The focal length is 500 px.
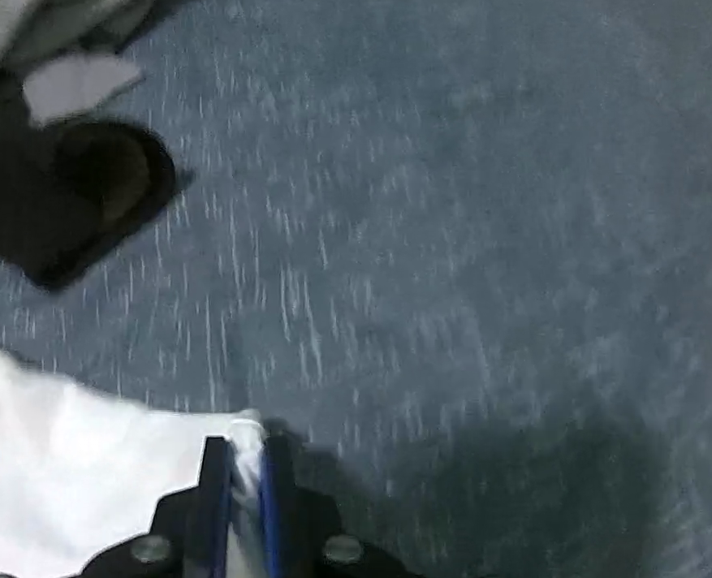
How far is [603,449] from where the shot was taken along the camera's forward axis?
0.14 meters

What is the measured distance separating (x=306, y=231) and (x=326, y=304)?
3.6 centimetres

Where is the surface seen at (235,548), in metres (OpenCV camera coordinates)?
(-0.028, 0.066, 0.112)

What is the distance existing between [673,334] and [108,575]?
0.19 m

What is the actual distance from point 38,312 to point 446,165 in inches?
7.39

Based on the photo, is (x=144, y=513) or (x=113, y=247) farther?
(x=113, y=247)

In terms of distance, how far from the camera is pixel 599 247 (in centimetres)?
18.6

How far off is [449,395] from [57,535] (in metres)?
0.13

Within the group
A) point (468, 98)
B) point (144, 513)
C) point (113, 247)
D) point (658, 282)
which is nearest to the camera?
point (144, 513)

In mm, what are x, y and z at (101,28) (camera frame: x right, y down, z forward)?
(-179, -204, 308)

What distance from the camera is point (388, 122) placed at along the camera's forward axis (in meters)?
0.24

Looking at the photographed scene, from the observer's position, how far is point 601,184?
207 millimetres

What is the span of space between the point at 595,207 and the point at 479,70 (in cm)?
11.3

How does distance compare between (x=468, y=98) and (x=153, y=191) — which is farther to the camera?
(x=468, y=98)

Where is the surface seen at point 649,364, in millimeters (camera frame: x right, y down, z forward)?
(106, 24, 155)

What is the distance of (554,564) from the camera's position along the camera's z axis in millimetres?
120

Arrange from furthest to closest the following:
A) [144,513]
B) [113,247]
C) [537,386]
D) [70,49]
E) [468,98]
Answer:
[70,49]
[468,98]
[113,247]
[537,386]
[144,513]

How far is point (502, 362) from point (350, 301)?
0.187 feet

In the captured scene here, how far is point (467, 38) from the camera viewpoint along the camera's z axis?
0.29 meters

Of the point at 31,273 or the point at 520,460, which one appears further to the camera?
the point at 31,273

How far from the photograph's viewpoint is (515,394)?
0.500 ft

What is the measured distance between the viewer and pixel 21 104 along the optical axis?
26.3cm

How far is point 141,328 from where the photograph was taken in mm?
173
